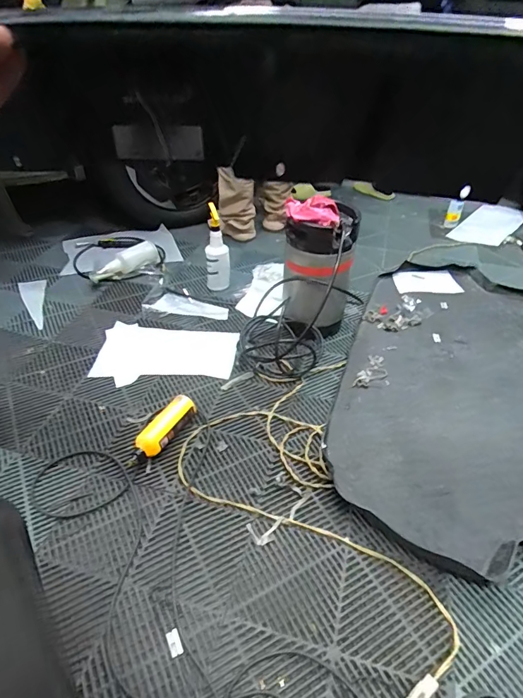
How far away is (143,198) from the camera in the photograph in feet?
5.343

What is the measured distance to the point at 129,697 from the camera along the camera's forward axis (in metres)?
0.667

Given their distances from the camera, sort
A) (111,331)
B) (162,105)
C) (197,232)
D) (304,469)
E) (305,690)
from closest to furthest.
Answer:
1. (162,105)
2. (305,690)
3. (304,469)
4. (111,331)
5. (197,232)

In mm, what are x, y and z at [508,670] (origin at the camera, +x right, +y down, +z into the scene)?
(405, 526, 707)

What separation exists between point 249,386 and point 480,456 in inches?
23.21

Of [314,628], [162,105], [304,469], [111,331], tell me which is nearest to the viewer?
[162,105]

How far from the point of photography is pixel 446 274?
1.551 meters

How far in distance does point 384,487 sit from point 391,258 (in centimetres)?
102.5

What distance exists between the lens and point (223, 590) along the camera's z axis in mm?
790

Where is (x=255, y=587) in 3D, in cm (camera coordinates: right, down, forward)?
(-1.1, 44.0, 79.9)

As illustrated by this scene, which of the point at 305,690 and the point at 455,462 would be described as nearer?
the point at 305,690

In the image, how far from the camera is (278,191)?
1.727 metres

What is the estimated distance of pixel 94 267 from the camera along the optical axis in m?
1.565

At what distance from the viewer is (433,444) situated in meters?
1.034

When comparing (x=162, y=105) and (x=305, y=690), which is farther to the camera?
(x=305, y=690)

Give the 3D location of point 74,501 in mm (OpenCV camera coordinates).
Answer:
(-388, 316, 895)

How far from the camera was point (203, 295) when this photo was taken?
58.94 inches

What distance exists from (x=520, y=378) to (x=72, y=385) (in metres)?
1.202

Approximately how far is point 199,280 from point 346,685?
118.9 cm

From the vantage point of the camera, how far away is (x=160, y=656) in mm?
711

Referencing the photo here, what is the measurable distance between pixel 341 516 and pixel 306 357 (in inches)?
18.00

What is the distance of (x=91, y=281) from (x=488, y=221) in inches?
63.34

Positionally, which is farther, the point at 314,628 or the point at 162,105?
the point at 314,628
